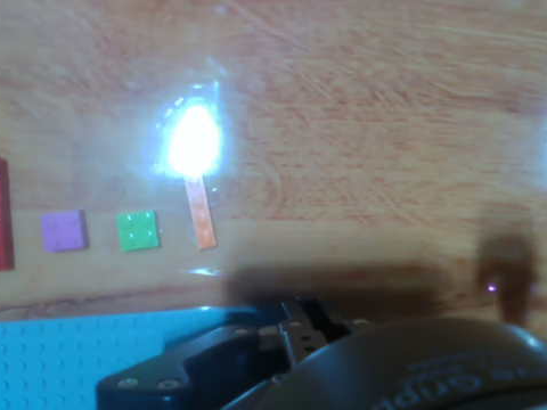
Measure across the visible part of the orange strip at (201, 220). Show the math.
Real span ≈ 3.2 cm
Opposite edges: (193, 178), (207, 248)
Apparent span = √((207 − 193)² + (248 − 178)²) = 71 px
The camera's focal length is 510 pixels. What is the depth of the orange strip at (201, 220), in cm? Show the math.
Distance from the camera = focal length × real span / apparent span = 510 × 3.2 / 71 = 23.0 cm
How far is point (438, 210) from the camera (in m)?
0.231
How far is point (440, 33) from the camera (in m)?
0.231
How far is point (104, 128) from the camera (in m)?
0.228
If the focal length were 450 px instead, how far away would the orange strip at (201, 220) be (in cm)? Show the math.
Distance from the camera = focal length × real span / apparent span = 450 × 3.2 / 71 = 20.3 cm
